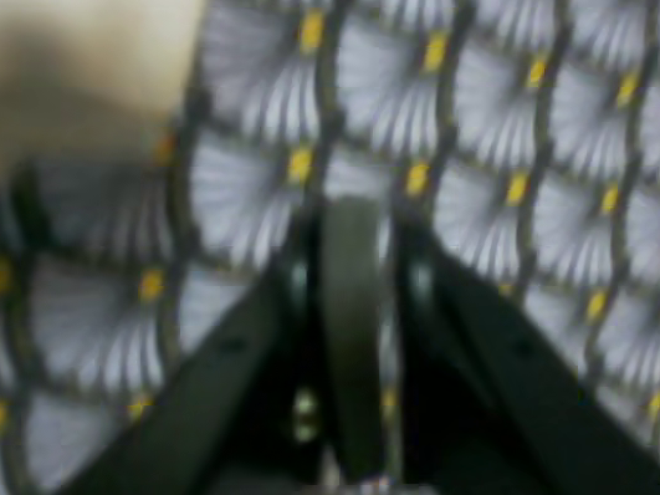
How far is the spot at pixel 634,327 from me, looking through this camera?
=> Approximately 18.2 cm
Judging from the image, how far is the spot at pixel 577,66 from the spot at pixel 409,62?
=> Approximately 4.5 cm
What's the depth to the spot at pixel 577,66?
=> Approximately 16.8 cm
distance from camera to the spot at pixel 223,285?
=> Approximately 14.9 cm
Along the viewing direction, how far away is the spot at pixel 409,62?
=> Approximately 15.6 cm
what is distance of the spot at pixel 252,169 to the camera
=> Approximately 14.8 cm
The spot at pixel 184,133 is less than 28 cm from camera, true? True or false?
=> True
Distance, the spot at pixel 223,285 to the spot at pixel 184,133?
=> Approximately 3.2 cm
